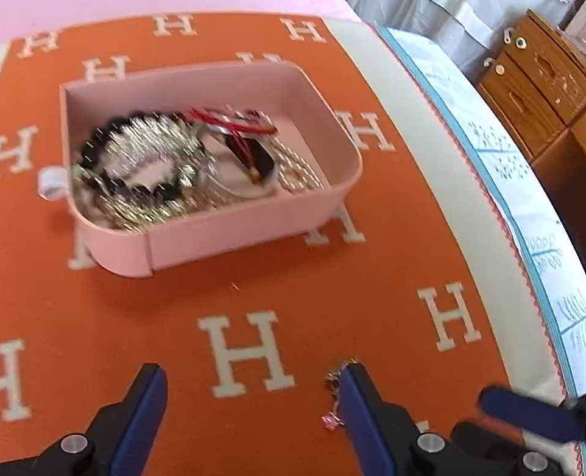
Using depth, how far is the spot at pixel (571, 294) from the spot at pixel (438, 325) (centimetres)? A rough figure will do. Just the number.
20

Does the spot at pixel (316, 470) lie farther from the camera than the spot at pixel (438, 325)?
No

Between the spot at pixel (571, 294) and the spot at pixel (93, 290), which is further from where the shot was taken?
spot at pixel (571, 294)

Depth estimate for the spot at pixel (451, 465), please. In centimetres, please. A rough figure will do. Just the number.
7

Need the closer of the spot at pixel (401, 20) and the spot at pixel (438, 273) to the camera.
spot at pixel (438, 273)

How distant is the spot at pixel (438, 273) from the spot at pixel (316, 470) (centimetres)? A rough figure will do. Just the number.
17

